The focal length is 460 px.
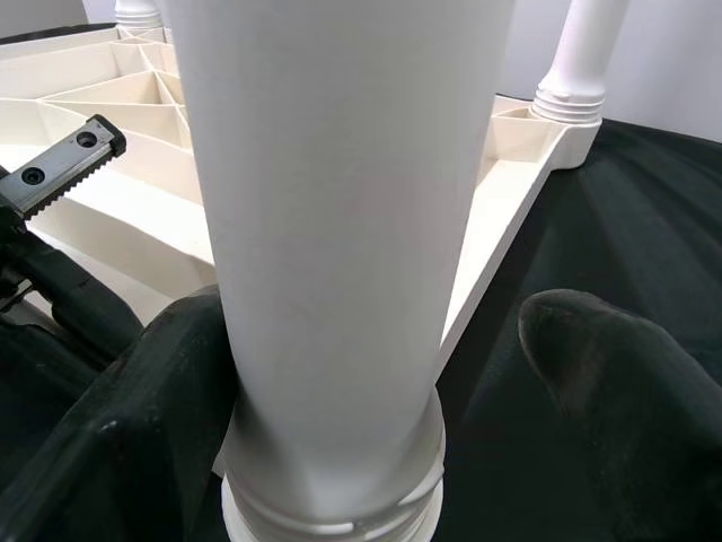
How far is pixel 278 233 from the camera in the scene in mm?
56

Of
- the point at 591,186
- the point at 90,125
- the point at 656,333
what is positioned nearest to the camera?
the point at 656,333

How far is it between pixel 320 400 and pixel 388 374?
11 mm

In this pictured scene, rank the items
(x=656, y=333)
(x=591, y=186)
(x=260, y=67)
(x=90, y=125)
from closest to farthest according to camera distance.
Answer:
(x=260, y=67)
(x=656, y=333)
(x=90, y=125)
(x=591, y=186)

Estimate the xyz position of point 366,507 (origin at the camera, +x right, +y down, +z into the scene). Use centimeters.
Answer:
(0.1, 4.2, 8.0)

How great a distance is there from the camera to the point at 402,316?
0.207 ft

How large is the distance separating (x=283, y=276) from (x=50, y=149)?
124 mm

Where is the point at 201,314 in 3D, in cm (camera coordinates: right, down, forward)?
(-2.6, 0.8, 7.3)

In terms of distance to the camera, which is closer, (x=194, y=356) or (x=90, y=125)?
(x=194, y=356)

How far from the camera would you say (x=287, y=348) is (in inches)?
2.49

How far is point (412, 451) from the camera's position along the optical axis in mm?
82

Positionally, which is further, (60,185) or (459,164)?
(60,185)

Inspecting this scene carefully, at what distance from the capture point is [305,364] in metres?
0.06

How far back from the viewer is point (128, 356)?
65 mm

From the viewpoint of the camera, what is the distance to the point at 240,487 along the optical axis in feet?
0.28

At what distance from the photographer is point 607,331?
7.4 cm

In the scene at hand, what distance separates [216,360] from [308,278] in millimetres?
25

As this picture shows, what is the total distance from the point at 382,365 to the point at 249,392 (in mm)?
23

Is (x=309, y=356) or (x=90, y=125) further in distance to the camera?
(x=90, y=125)

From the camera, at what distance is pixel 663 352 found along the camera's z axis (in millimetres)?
68

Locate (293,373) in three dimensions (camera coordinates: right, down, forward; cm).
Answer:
(-1.0, 1.5, 6.5)

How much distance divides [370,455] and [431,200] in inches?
1.77
